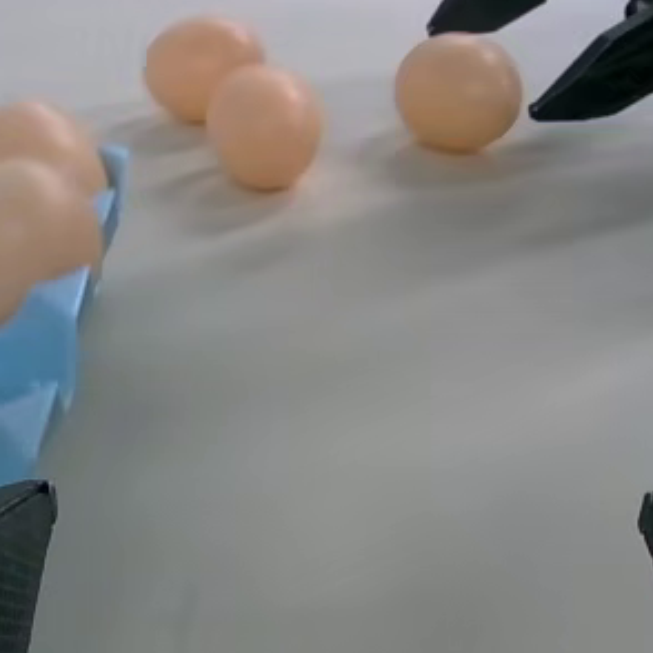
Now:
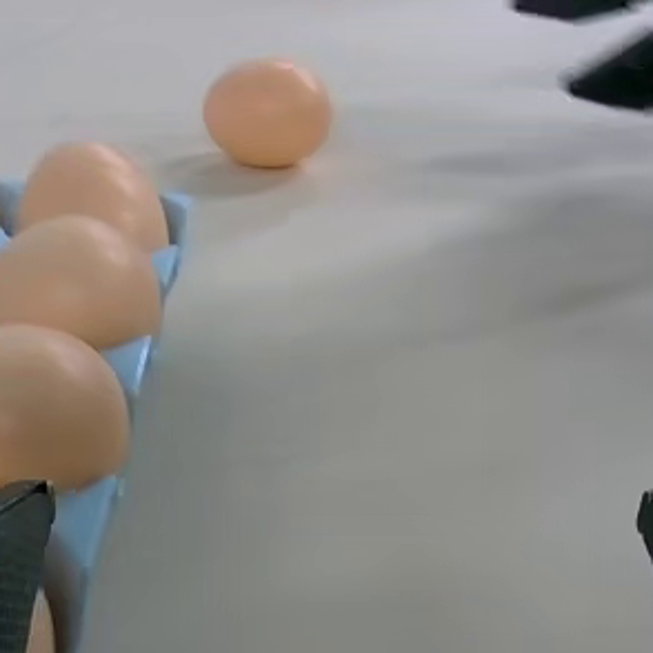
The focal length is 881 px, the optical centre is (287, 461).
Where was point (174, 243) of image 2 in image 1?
[113, 186]
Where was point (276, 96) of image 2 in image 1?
[211, 51]
